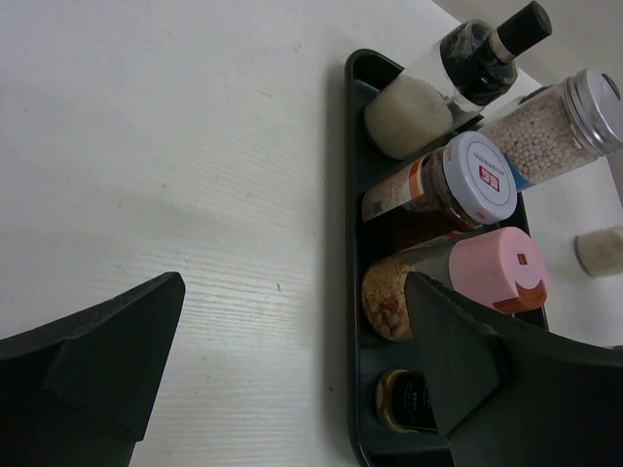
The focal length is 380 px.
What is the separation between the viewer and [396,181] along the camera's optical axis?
0.27m

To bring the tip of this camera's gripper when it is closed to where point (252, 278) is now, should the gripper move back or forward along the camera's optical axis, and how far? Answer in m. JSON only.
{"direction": "forward", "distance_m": 0.087}

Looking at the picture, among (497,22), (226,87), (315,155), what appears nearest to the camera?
(226,87)

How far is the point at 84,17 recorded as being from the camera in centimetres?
22.8

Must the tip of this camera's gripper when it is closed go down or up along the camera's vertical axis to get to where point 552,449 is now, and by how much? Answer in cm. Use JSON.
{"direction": "down", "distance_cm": 1.9}

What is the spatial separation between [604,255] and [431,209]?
0.38 m

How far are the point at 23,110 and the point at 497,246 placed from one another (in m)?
0.26

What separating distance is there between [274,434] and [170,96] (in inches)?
8.51

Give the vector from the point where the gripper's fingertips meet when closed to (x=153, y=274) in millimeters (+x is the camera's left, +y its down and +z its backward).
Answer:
(77, 3, -56)

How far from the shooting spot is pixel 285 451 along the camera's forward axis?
215 mm

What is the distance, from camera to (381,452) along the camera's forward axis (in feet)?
0.81

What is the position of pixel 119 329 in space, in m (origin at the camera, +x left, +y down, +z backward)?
(0.051, 0.025, -0.103)

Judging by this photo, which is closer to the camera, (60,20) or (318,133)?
(60,20)

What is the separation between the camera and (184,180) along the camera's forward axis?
0.759 ft

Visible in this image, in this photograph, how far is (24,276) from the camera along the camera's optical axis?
0.17m

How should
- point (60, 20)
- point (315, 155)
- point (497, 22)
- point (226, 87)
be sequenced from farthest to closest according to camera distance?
1. point (497, 22)
2. point (315, 155)
3. point (226, 87)
4. point (60, 20)

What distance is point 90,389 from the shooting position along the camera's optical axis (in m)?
0.09

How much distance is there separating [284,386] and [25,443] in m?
0.17

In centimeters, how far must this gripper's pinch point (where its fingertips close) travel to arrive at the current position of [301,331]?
10.4

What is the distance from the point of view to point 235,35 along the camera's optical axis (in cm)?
28.9

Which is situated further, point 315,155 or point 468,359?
point 315,155

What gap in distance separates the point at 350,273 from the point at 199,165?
121 mm

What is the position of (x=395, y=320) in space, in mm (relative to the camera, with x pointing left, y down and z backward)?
(-63, 56, -262)

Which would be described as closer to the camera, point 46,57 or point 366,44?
point 46,57

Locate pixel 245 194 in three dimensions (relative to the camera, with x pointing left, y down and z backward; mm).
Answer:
(39, -30, -252)

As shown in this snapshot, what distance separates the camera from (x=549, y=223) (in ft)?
1.59

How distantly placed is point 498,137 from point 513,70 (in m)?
0.05
